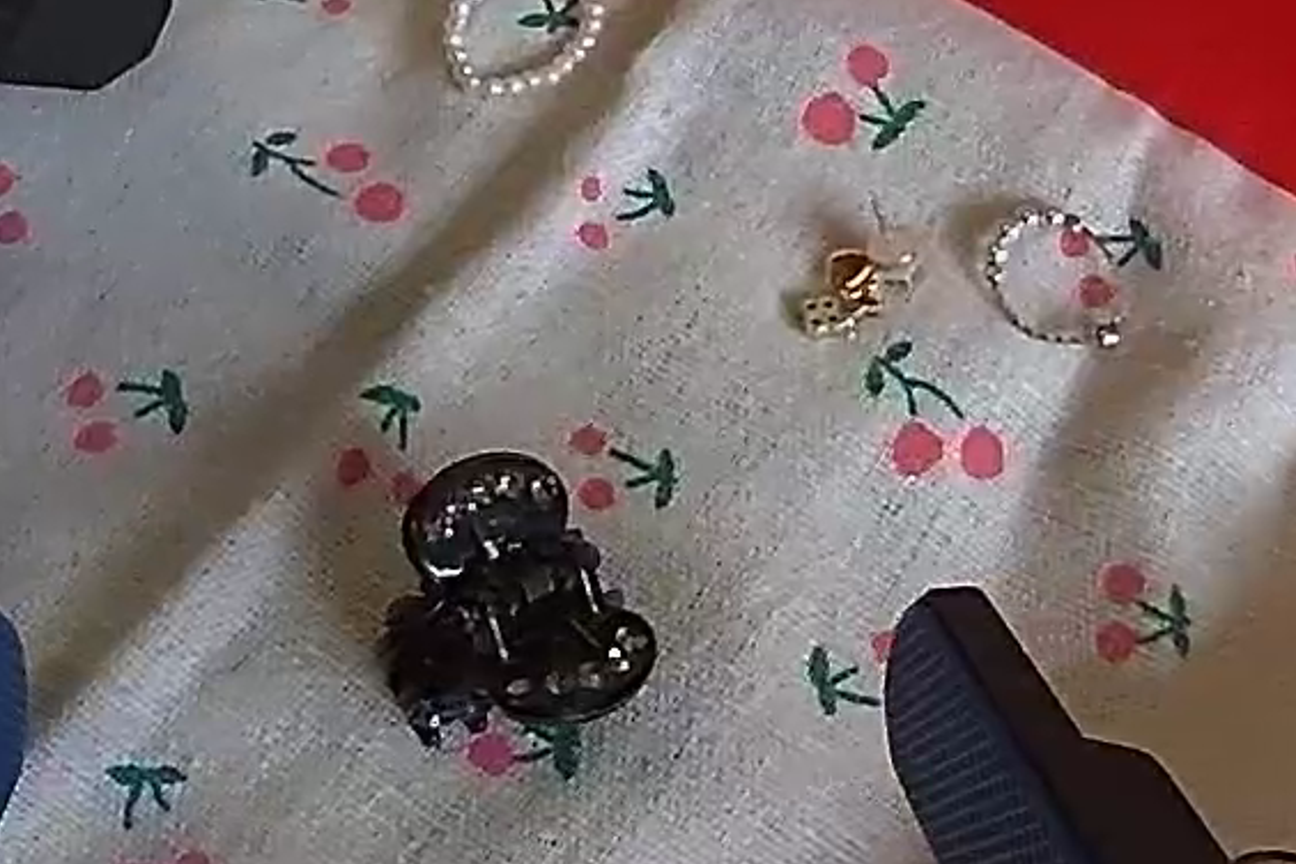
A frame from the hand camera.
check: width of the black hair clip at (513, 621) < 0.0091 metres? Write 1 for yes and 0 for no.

0

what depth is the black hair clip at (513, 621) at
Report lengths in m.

0.118

